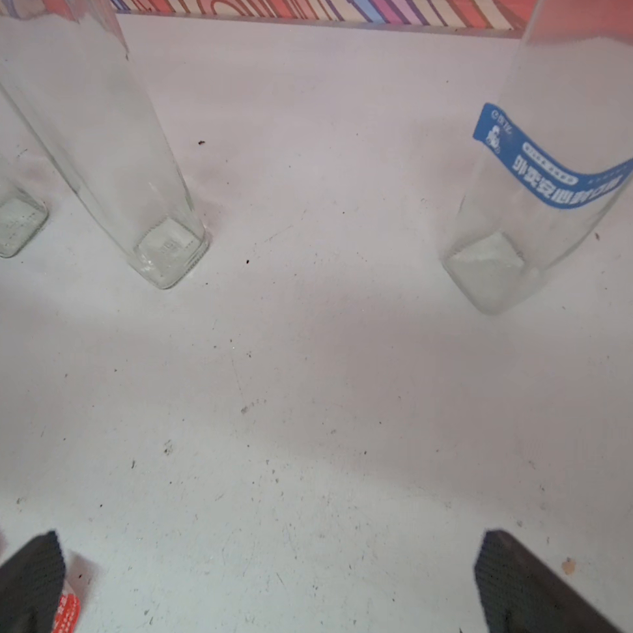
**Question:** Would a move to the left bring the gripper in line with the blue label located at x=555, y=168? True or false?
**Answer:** false

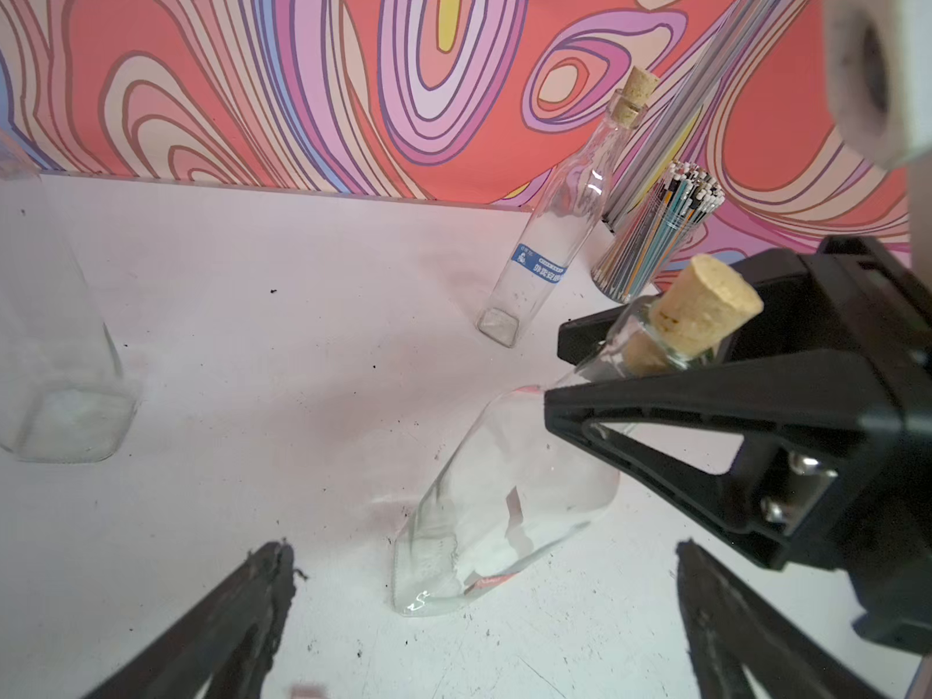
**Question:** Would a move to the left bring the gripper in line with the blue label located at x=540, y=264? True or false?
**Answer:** false

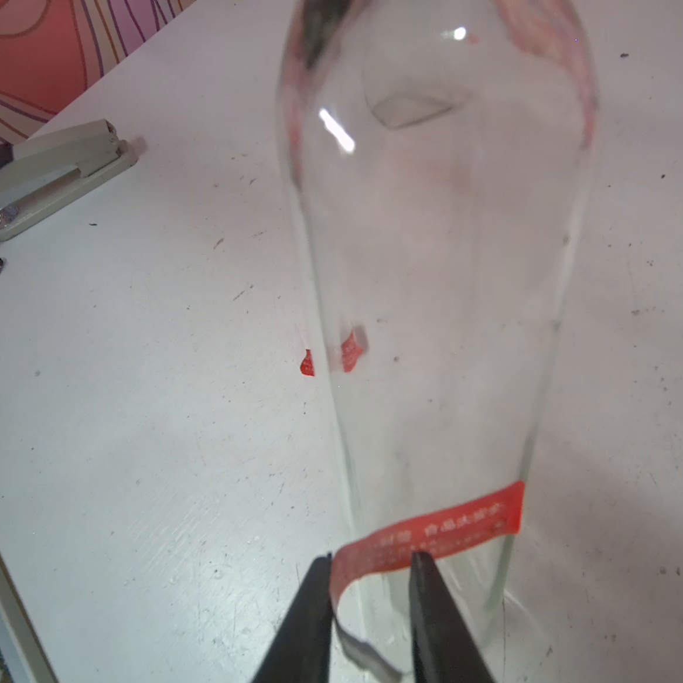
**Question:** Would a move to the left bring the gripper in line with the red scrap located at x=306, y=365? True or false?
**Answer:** true

